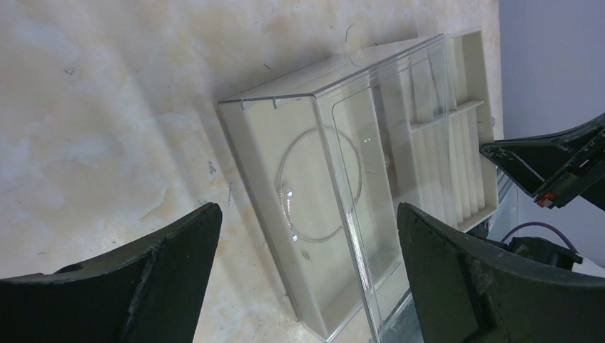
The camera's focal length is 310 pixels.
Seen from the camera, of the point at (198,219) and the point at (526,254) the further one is the point at (526,254).
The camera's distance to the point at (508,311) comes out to 6.6 centimeters.
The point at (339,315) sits 31.9 centimeters from the camera.
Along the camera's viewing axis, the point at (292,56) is 25.9 centimeters out.
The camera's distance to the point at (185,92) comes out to 20.4 centimeters.
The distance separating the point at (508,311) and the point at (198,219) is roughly 10.2 centimeters.
